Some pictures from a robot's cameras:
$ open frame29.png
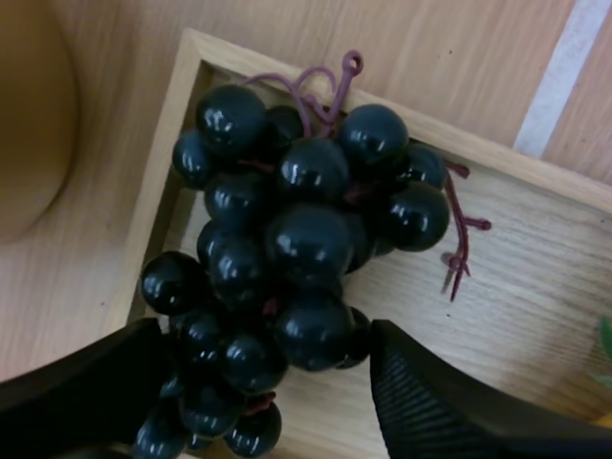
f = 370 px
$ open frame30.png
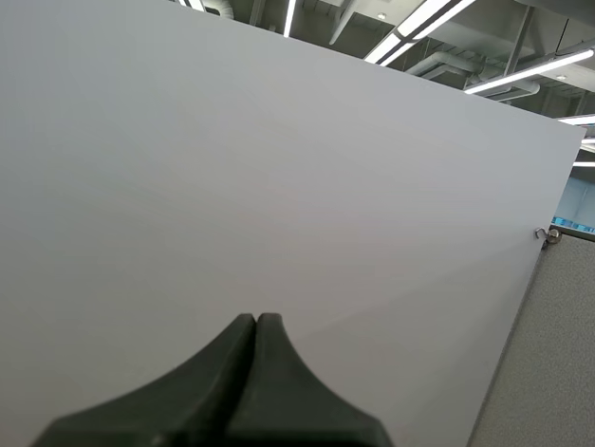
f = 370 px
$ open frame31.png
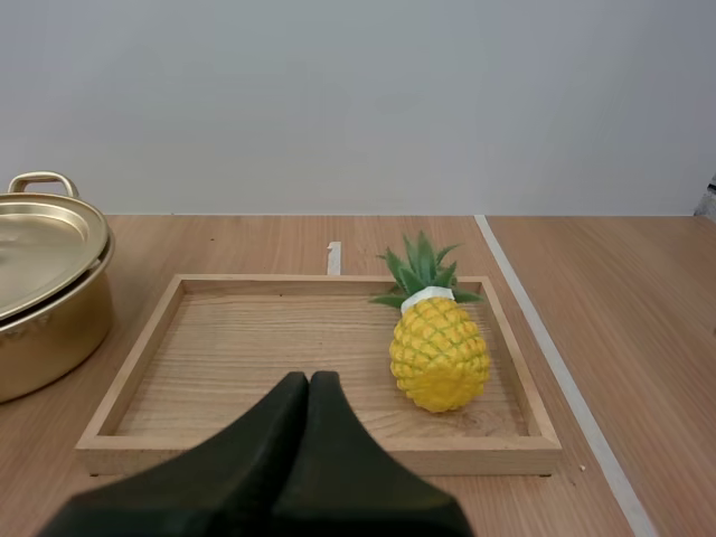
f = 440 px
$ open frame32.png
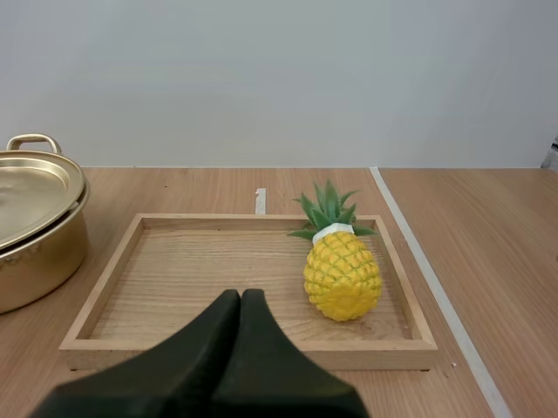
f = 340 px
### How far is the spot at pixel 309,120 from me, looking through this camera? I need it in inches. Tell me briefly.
Around 18.2 inches.

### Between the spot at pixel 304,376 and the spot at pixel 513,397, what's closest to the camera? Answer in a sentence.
The spot at pixel 304,376 sits closer.

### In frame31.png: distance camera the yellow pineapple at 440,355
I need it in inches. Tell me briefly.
Maybe 9.4 inches.

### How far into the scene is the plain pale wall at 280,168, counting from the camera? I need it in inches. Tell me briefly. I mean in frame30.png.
18.5 inches, roughly.

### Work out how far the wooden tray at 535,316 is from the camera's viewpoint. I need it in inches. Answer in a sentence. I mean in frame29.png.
It's about 5.8 inches away.

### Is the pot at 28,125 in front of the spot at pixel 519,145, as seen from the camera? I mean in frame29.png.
Yes.

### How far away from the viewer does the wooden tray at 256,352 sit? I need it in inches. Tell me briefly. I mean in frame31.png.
About 12.2 inches.

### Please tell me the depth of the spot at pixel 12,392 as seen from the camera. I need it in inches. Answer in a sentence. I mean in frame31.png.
It's roughly 10.8 inches from the lens.

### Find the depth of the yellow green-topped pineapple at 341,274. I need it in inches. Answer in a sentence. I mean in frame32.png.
The camera is 9.5 inches from the yellow green-topped pineapple at 341,274.

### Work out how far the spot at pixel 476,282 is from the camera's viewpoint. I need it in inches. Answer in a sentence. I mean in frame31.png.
It's 14.1 inches away.

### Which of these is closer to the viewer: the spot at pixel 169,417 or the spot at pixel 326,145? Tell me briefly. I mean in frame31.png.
the spot at pixel 169,417

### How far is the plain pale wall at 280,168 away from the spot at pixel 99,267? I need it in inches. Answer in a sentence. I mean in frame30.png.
The distance is about 10.7 inches.

